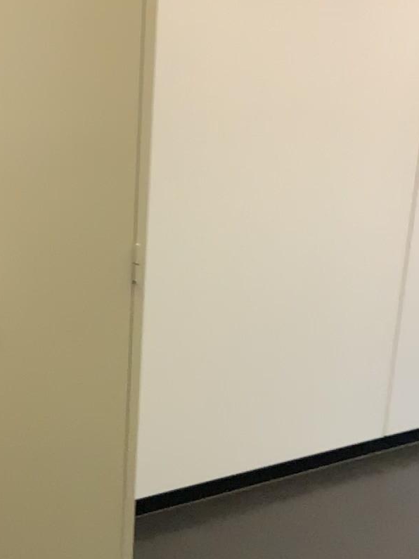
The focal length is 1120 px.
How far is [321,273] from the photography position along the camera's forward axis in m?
3.48

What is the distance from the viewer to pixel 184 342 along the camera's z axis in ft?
10.5

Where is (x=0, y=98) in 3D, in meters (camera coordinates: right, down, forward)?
(-0.40, -0.34, 2.15)

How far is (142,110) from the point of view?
235 cm

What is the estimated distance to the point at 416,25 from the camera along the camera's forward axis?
343cm

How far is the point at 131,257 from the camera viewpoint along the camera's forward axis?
2.43m

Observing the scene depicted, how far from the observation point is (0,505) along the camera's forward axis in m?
2.40

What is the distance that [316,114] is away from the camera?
3304 millimetres

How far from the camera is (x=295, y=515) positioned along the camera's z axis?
3394 millimetres

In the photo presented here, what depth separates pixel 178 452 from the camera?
331 cm

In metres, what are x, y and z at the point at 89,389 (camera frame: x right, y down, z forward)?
(-0.26, 0.24, 2.46)
